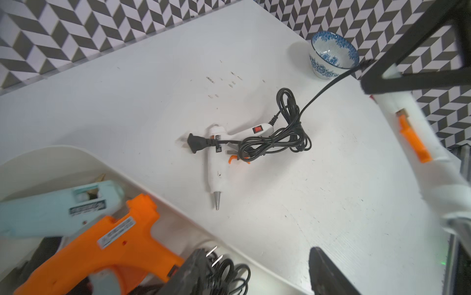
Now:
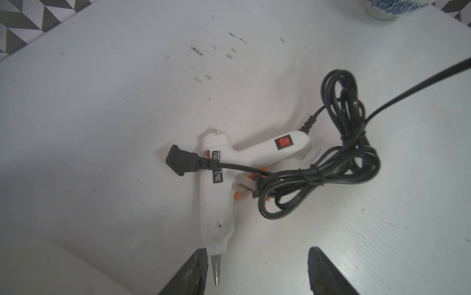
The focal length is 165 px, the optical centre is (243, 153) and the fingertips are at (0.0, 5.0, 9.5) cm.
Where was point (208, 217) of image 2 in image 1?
[212, 170]
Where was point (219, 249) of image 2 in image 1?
[219, 188]
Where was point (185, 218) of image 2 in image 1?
[196, 177]
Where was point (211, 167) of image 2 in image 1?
[213, 143]
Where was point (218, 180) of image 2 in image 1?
[219, 151]
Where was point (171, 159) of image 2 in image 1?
[189, 140]
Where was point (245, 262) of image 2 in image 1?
[234, 200]
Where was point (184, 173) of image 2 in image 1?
[196, 151]
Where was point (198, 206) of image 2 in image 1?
[205, 171]
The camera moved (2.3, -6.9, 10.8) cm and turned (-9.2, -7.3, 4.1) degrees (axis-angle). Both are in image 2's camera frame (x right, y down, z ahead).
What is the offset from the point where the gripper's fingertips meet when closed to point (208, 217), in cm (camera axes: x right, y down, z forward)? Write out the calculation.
In image 1: (212, 170)
Lens distortion: small
With the camera's turn undone = (212, 170) rotated by (9.2, 7.3, -4.1) degrees = (234, 145)
Shift in y = 145 − 217 = -72 px
Pixels from centre = 145 − 153 = -8 px
Depth = (focal length × move down − pixels from centre × move ahead) / shift = (165 × (-6.9) − (-8) × 10.8) / (-72) = (-1138.5 − (-86.4)) / (-72) = -1052.1 / (-72) = 14.6 cm
Right of the camera ≈ -3.2 cm
Down from the camera ≈ 5.3 cm
From the fingertips = (right, down, depth) − fingertips = (-3.2, 5.3, 14.6) − (0.0, 5.0, 9.5) = (-3.2, 0.3, 5.1) cm
Between the fingers? no
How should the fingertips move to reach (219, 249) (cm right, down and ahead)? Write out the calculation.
In image 1: (219, 188)
Lens distortion: small
With the camera's turn undone = (219, 188) rotated by (9.2, 7.3, -4.1) degrees = (242, 162)
Shift in y = 162 − 249 = -87 px
Pixels from centre = 162 − 153 = 9 px
Depth = (focal length × move down − pixels from centre × move ahead) / shift = (165 × (-6.9) − 9 × 10.8) / (-87) = (-1138.5 − 97.2) / (-87) = -1235.7 / (-87) = 14.2 cm
Right of the camera ≈ -2.1 cm
Down from the camera ≈ 7.7 cm
From the fingertips = (right, down, depth) − fingertips = (-2.1, 7.7, 14.2) − (0.0, 5.0, 9.5) = (-2.1, 2.7, 4.7) cm
Between the fingers? no
